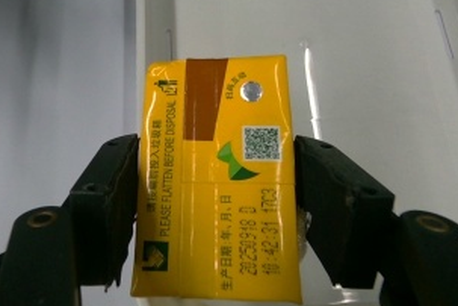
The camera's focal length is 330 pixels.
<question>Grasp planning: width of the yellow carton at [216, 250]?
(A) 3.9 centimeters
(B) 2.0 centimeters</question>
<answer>(A) 3.9 centimeters</answer>
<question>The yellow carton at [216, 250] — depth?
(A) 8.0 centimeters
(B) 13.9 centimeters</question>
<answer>(A) 8.0 centimeters</answer>
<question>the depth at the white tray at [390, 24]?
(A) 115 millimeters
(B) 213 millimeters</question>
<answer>(B) 213 millimeters</answer>
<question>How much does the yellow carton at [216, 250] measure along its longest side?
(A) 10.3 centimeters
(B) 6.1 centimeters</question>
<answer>(B) 6.1 centimeters</answer>
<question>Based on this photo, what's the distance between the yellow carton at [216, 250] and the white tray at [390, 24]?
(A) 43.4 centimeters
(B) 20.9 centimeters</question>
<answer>(B) 20.9 centimeters</answer>
